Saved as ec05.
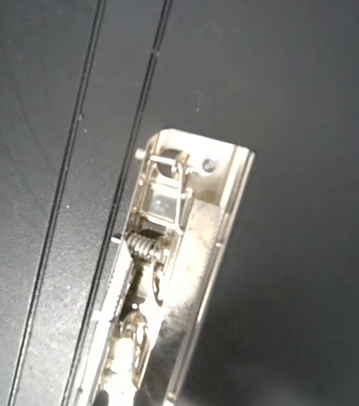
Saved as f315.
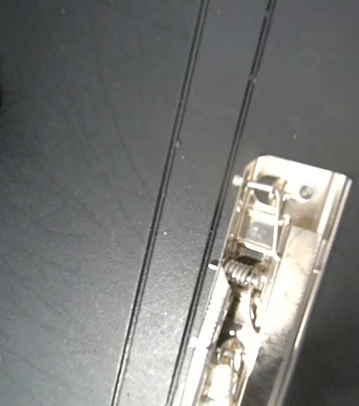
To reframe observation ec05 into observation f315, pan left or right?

left

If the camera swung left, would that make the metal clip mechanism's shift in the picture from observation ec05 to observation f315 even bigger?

yes

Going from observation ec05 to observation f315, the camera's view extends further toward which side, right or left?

left

